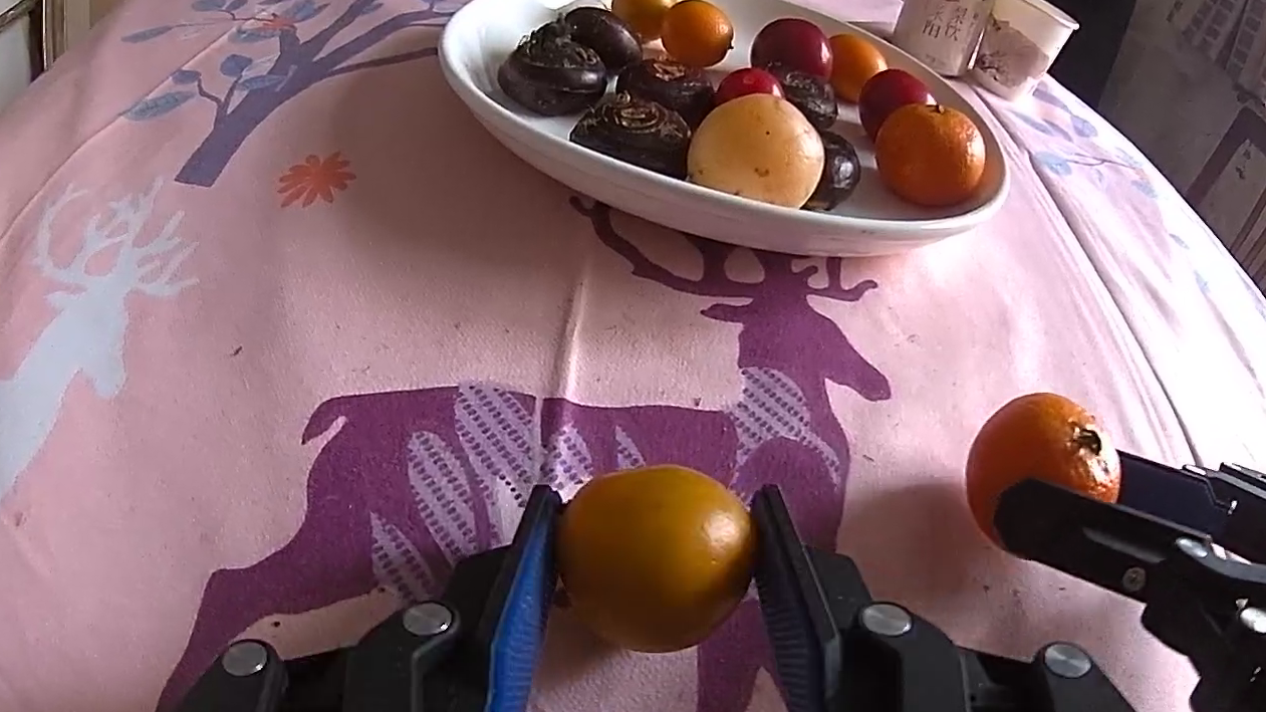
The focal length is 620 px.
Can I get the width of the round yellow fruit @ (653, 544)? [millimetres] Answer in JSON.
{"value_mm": 35}
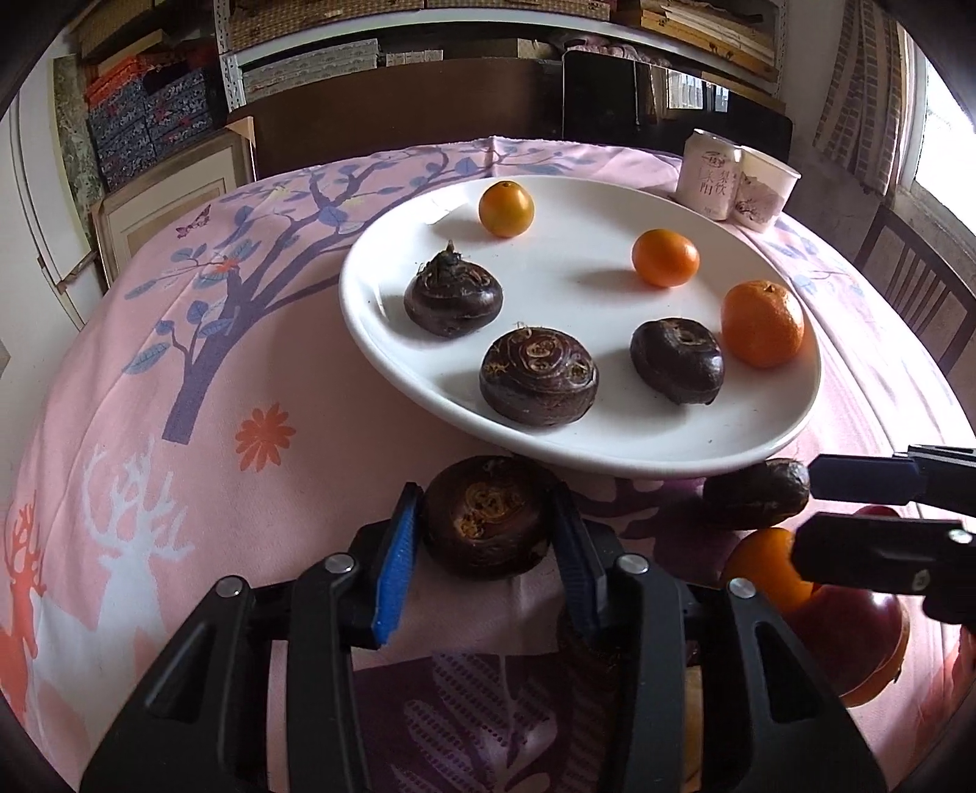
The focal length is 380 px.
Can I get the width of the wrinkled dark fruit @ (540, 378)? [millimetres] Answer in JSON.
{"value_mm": 42}
